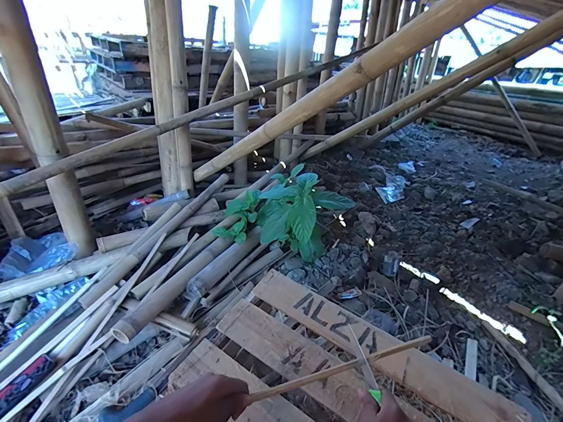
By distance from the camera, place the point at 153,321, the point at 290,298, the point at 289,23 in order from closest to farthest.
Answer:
the point at 290,298
the point at 153,321
the point at 289,23

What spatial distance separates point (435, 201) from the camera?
1982 millimetres

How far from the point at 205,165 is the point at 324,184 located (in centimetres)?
94.5

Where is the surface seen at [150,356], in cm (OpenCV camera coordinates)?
(-42.0, 46.9, 90.1)

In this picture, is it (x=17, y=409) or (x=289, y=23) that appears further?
(x=289, y=23)

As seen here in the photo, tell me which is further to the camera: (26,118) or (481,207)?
(481,207)

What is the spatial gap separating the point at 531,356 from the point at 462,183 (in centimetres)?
156.0

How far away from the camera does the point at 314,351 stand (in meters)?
0.582

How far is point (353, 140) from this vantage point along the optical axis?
2757 mm

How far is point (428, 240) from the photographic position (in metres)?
1.562

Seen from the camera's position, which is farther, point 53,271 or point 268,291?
point 53,271

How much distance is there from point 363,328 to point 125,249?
99.0cm

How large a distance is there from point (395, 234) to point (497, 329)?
626mm

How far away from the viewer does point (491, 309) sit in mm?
1225

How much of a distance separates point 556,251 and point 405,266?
0.794 m

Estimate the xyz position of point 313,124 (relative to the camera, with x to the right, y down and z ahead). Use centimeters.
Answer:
(26.4, -71.3, 232.7)

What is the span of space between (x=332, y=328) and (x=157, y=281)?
713 millimetres

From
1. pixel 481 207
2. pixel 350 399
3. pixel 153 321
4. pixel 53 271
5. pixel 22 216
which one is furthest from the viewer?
pixel 481 207

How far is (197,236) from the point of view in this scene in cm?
122.5

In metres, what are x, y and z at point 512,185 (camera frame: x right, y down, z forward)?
(1.900, -0.209, 2.307)

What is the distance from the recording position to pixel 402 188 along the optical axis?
2.071m

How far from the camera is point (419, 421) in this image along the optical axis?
0.496 m

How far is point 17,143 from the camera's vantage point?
1.171m
